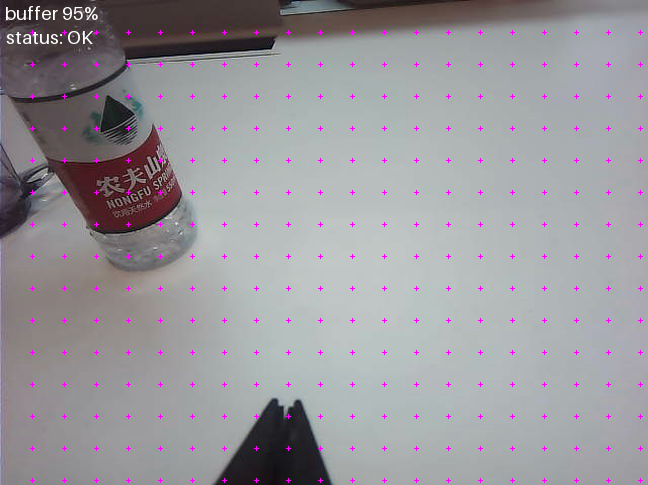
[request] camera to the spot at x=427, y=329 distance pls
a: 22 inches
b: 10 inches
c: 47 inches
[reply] b: 10 inches
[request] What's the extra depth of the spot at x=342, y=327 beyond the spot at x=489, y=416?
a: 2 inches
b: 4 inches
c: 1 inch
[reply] a: 2 inches
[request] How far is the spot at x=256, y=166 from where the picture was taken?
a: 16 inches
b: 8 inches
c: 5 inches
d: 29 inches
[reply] a: 16 inches
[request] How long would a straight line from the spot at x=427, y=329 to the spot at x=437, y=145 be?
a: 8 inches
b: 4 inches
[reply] a: 8 inches
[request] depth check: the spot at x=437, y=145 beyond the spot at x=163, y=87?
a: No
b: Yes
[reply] a: No
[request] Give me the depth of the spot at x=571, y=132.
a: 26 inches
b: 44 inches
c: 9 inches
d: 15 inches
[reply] d: 15 inches
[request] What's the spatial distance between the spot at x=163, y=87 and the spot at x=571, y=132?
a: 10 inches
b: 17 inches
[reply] b: 17 inches
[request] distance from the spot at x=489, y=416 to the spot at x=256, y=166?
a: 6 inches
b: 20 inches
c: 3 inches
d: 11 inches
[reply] d: 11 inches
